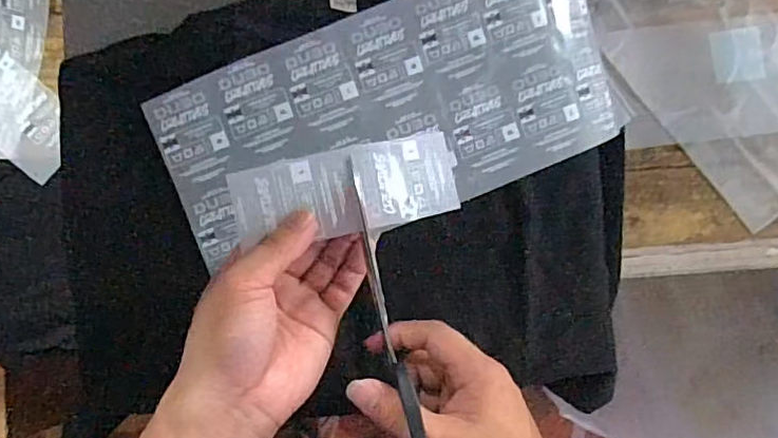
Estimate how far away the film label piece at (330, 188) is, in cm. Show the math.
Edges: (236, 218), (454, 175)
Actual span ≈ 13.2 cm
Span in the image = sqrt((454 - 236)^2 + (218 - 175)^2) = 222 px
Focal length ≈ 600 px
Depth = focal length * actual span / span in the image = 600 * 13.2 / 222 = 35.7 cm
